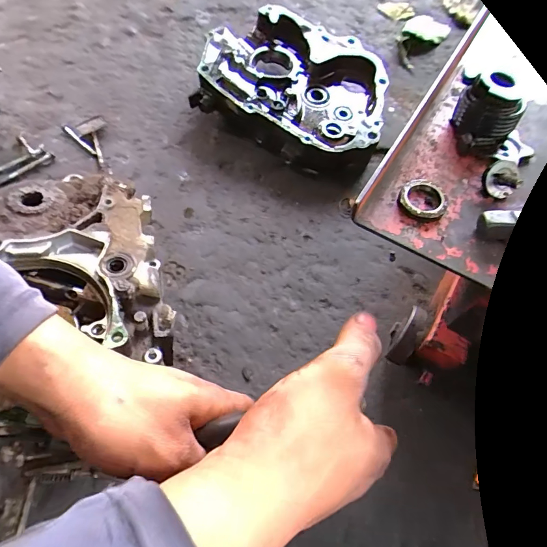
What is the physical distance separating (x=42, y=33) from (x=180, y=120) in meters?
0.289

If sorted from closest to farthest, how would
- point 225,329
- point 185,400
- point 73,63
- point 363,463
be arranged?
point 363,463
point 185,400
point 225,329
point 73,63

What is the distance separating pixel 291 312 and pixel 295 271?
0.045m

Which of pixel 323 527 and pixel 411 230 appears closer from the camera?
pixel 411 230

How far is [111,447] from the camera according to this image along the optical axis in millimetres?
185

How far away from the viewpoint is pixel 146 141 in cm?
47.8

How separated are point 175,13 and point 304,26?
9.99 inches

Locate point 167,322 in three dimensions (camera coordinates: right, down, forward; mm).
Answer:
(-82, 38, 298)

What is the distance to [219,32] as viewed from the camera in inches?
18.68

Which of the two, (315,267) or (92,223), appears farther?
(315,267)

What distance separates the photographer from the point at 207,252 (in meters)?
0.399

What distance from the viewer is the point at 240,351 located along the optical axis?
355mm

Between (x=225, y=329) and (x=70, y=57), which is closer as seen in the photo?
(x=225, y=329)

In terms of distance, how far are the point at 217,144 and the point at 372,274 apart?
0.246 m

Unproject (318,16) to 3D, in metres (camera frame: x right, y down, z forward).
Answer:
(0.070, -0.406, 0.608)

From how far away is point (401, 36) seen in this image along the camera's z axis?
22.16 inches

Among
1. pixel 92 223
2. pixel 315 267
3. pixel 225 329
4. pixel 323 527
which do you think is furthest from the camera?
pixel 315 267

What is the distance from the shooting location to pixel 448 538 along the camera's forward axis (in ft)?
0.915

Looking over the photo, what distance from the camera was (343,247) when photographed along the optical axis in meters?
0.412

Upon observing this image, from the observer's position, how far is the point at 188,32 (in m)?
0.592

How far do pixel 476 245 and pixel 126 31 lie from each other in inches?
24.36

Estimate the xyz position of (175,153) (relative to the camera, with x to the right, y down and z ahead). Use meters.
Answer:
(-0.120, -0.147, 0.471)

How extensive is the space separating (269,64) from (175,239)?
0.919 feet
